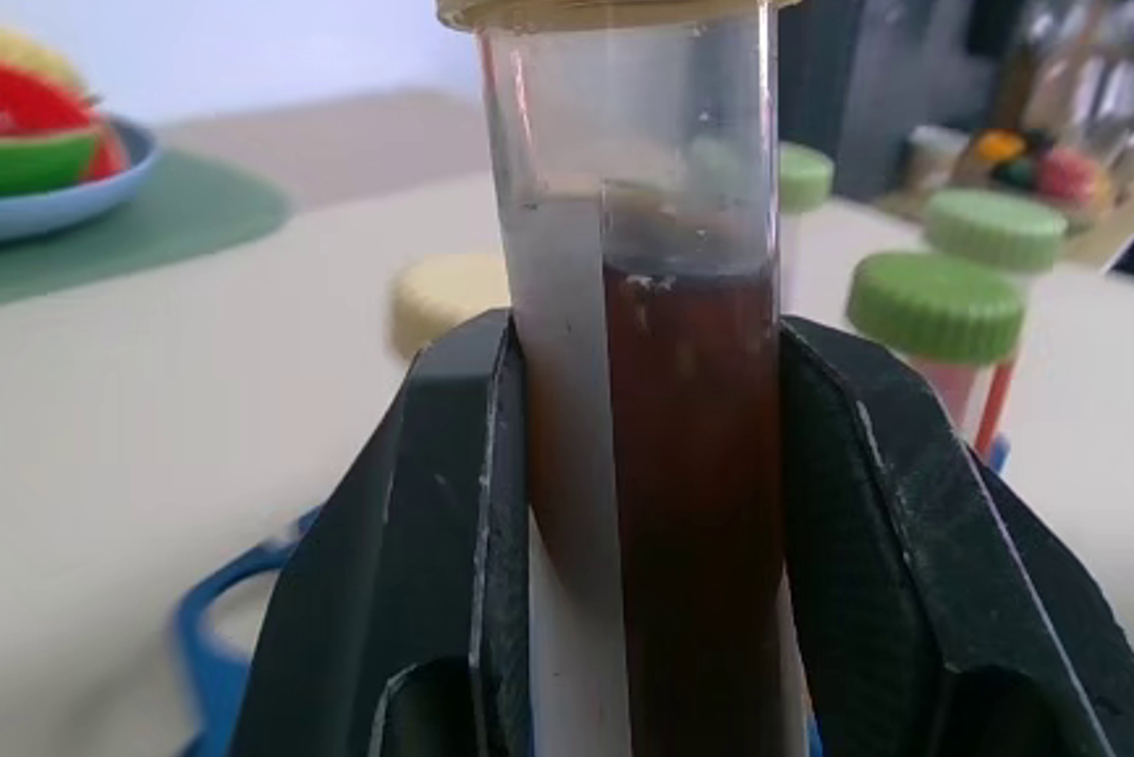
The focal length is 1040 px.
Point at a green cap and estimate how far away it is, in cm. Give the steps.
Pixel: (936, 307)
Edge pixels: (853, 290), (1020, 324)
Size in pixels = sqrt((1020 - 853)**2 + (324 - 290)**2) = 170 px
Physical size ~ 3.4 cm
Distance from the camera = focal length * physical size / size in pixels = 1040 * 3.4 / 170 = 20.8 cm
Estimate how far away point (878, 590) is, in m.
0.07
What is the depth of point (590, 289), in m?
0.09
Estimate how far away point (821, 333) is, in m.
0.09
